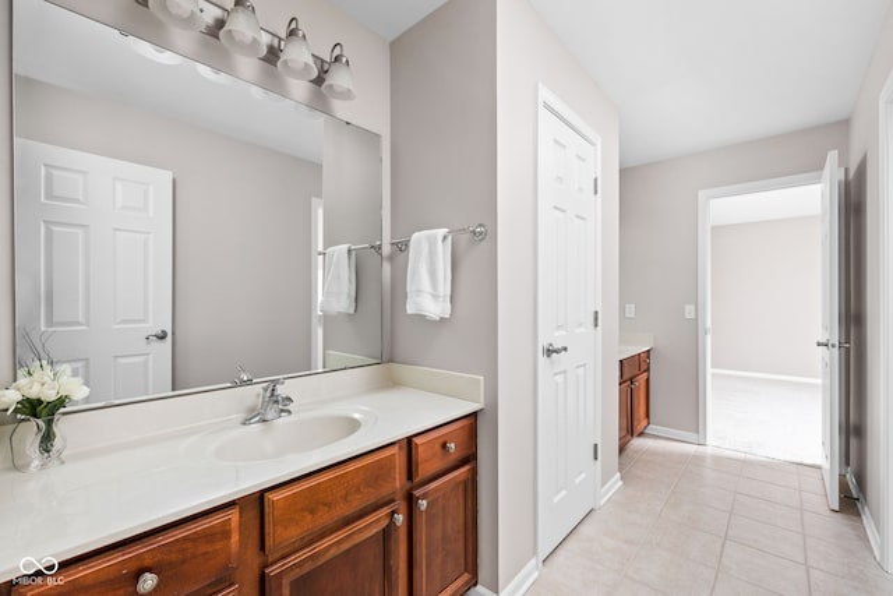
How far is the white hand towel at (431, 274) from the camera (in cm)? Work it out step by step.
Edge pixels: (432, 229), (432, 320)
Actual span ~ 37.7 cm
Span in pixels = 320 - 229 = 91 px
Focal length ~ 390 px
Distance from the camera = focal length * actual span / span in pixels = 390 * 37.7 / 91 = 161.6 cm
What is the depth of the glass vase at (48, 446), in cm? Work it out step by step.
Edge pixels: (45, 417), (45, 467)
Actual span ~ 12.3 cm
Span in pixels = 467 - 417 = 50 px
Distance from the camera = focal length * actual span / span in pixels = 390 * 12.3 / 50 = 95.9 cm
